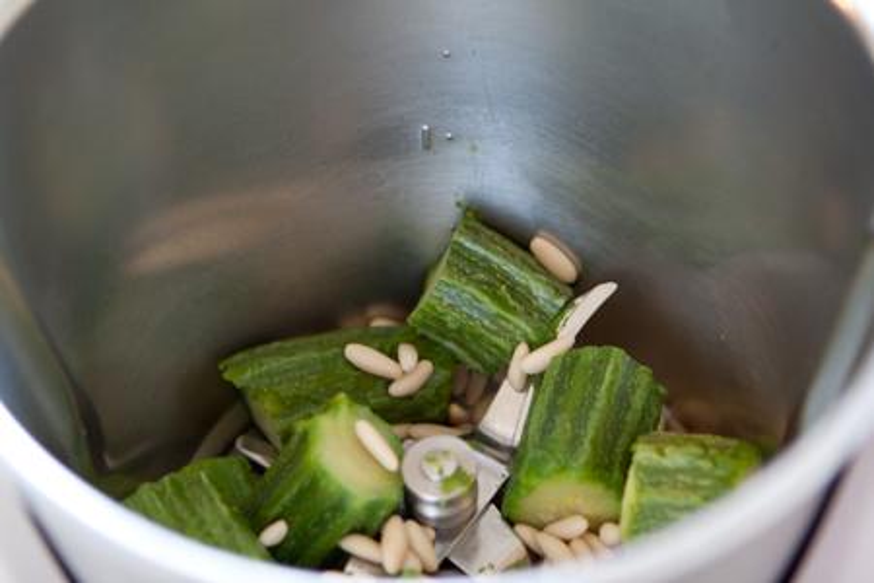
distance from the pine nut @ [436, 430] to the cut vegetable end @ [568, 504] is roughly 47 mm
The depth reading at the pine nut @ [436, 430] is 457 mm.
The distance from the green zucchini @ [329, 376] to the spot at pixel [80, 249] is 63 mm.
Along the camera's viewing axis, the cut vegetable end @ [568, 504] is 421 mm out.
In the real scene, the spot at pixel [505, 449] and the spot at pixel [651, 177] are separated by 68 mm, point to point.
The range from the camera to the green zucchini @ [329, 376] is 453 mm.
